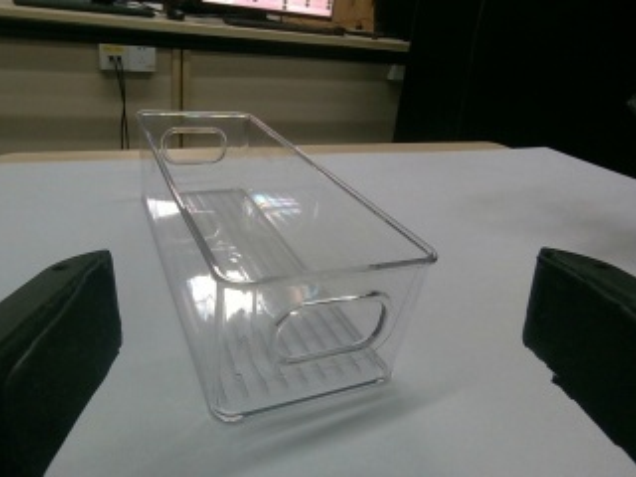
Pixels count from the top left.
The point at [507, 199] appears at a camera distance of 499 millimeters.
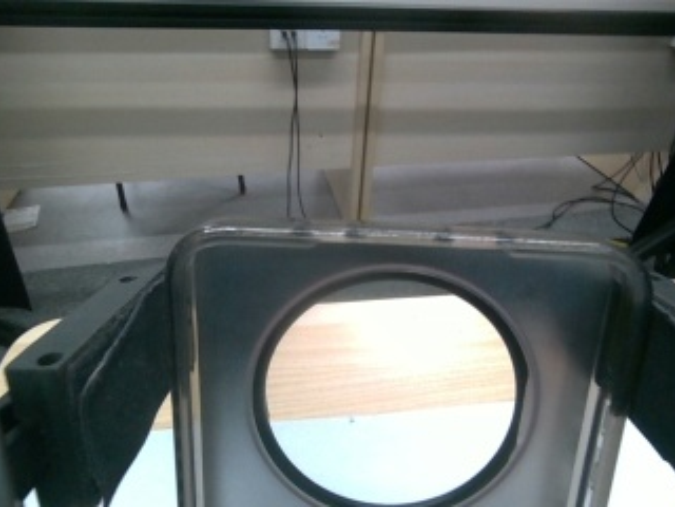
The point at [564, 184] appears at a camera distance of 1865 millimeters.
